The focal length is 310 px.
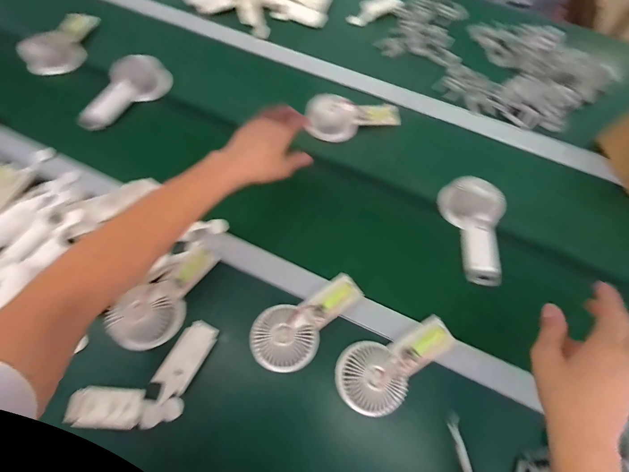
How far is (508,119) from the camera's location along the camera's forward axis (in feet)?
2.04

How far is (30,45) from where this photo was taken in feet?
2.12

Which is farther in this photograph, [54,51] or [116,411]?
[54,51]

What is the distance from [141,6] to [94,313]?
3.746 ft

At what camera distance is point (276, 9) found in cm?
72.2

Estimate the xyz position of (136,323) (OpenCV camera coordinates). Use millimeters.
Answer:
(-238, 118, 412)

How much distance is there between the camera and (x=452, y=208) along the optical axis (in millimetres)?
518

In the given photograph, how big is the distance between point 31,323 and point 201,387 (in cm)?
32.2

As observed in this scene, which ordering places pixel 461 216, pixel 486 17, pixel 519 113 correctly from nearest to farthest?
pixel 461 216
pixel 519 113
pixel 486 17

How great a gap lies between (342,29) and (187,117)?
0.46 m

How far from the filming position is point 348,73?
649 millimetres

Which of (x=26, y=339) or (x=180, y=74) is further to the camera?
(x=180, y=74)

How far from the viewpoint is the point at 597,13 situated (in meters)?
1.45

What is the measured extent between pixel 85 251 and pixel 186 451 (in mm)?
390

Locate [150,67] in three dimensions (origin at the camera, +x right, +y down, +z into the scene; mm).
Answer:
(-339, -349, 639)

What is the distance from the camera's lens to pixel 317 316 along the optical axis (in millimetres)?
437

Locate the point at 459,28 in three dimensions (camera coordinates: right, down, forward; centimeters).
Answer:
(33.2, -47.4, 70.4)

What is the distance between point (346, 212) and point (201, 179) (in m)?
0.30

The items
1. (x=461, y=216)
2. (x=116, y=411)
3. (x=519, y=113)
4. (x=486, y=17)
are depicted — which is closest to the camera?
(x=116, y=411)

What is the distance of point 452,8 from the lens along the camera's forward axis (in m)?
0.75

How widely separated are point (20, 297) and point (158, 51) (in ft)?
2.19

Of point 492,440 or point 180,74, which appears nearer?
point 492,440

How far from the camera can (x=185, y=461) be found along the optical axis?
50.1 centimetres
